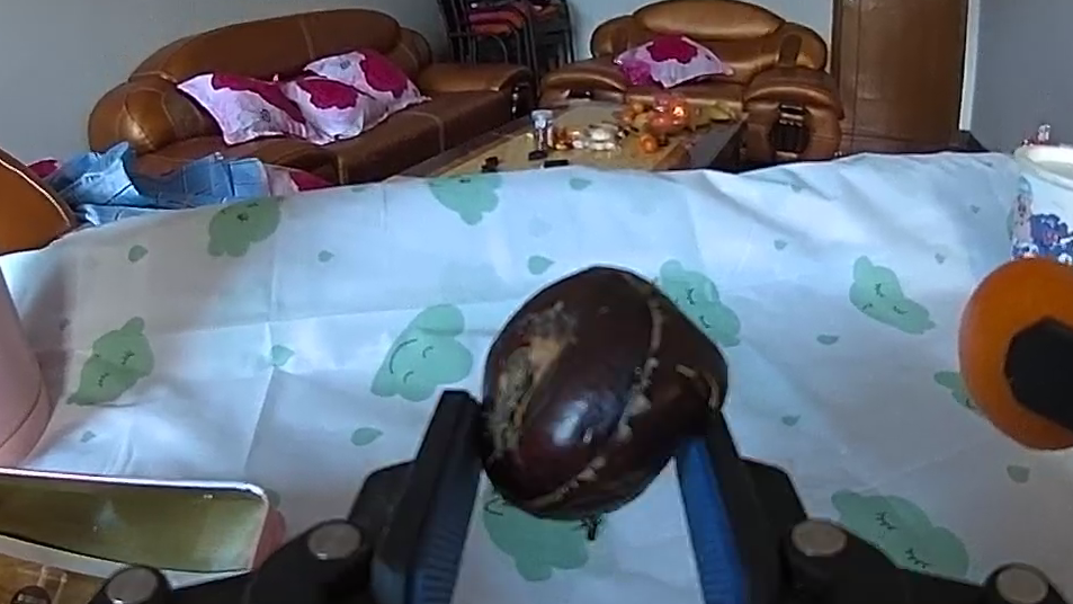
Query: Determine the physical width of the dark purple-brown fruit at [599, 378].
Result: 40 mm
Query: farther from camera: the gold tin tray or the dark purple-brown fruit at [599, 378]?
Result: the gold tin tray
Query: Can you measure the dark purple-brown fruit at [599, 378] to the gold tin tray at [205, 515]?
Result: 155 mm
